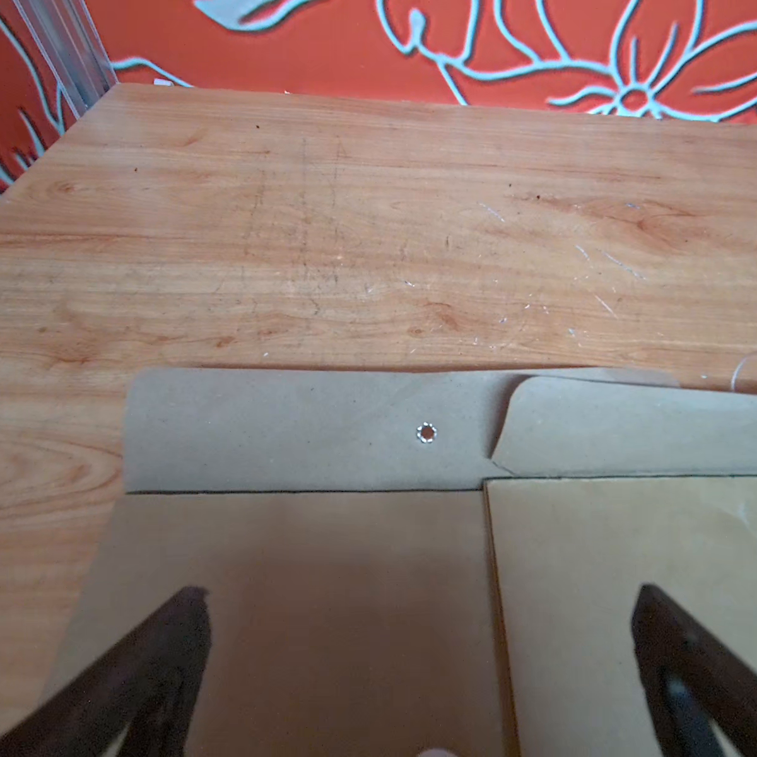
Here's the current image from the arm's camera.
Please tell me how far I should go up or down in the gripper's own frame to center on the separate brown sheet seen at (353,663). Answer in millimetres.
It's 53 mm down in the gripper's frame.
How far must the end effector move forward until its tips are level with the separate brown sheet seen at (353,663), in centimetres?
Looks like 1.9 cm.
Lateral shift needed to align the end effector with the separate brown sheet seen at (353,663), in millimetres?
It's 20 mm to the left.
